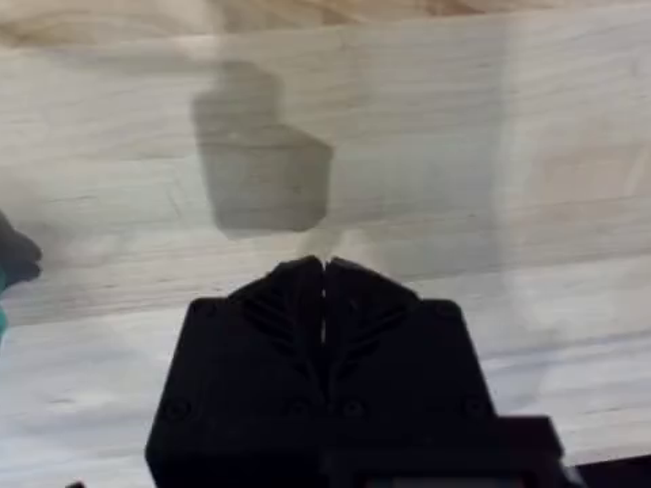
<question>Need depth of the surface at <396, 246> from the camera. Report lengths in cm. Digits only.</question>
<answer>24</answer>
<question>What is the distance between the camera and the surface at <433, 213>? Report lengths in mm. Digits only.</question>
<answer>228</answer>
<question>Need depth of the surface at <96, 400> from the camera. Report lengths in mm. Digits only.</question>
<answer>302</answer>
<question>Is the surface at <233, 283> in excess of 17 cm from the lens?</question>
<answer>yes</answer>
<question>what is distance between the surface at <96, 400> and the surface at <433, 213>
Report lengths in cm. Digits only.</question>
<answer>23</answer>
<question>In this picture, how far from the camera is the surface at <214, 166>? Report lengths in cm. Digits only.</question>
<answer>19</answer>
